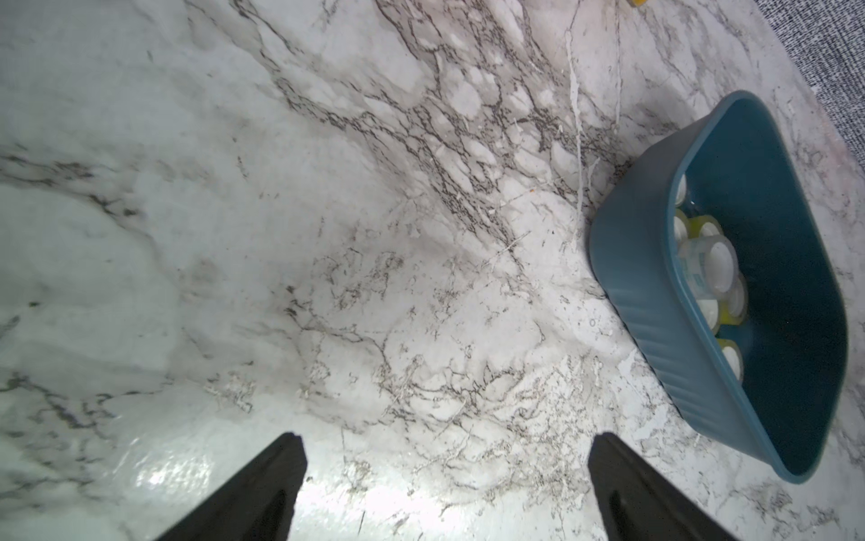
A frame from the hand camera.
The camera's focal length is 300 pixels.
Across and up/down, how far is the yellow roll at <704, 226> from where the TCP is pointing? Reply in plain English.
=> The planar move that aligns the end effector with the yellow roll at <704, 226> is 0.218 m to the right and 0.009 m up.
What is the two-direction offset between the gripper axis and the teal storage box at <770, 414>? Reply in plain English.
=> To center the teal storage box at <770, 414> on the tool axis, the gripper moves 0.274 m to the right and 0.121 m down.
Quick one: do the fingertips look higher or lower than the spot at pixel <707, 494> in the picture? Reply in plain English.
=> In the picture, the fingertips appear higher than the spot at pixel <707, 494>.
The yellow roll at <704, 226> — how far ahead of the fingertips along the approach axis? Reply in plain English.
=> Only counting the approach direction, the yellow roll at <704, 226> is forward of the fingertip plane by 0.179 m.
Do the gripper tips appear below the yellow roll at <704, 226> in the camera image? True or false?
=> True.
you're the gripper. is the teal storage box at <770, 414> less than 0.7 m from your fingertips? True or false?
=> true
